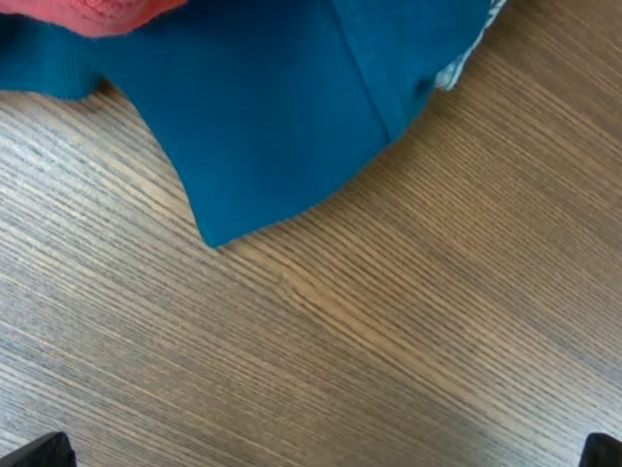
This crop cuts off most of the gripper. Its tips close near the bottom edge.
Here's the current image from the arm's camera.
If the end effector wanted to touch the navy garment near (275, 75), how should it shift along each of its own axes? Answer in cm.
1.5 centimetres to the left, 5.9 centimetres up and 8.1 centimetres forward.
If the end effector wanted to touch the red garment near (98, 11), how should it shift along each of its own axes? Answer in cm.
4.6 centimetres to the left, 7.4 centimetres up and 4.4 centimetres forward.
